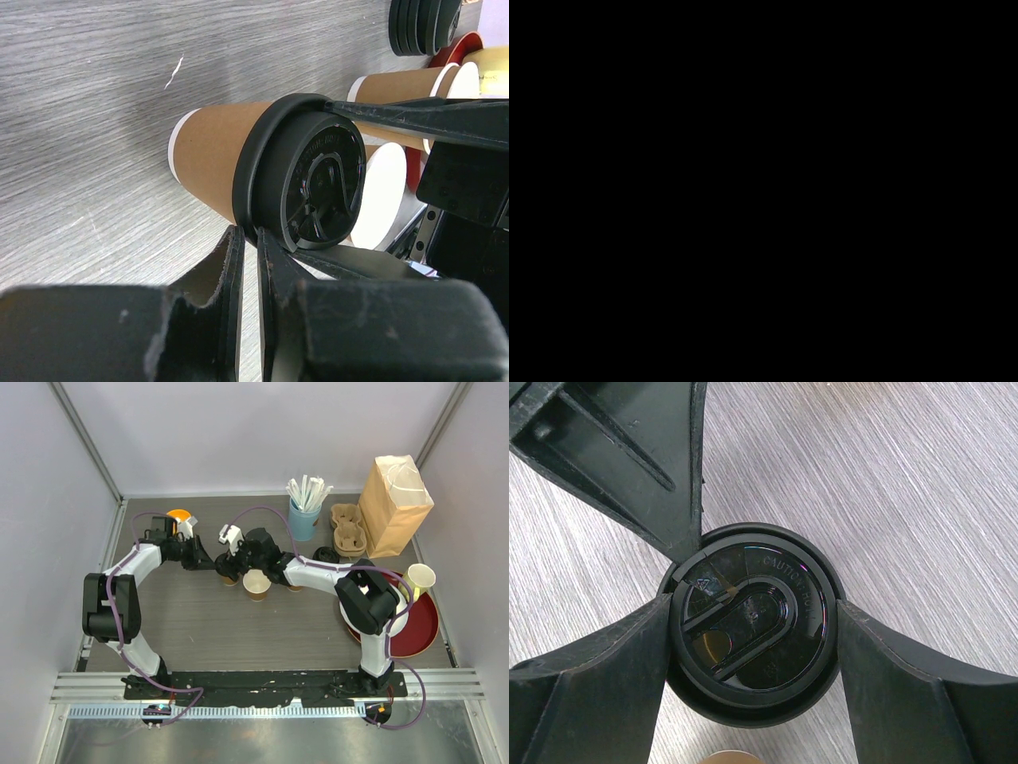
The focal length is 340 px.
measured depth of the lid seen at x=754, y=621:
5.5 in
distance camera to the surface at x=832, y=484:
10.6 in
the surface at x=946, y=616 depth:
9.9 in
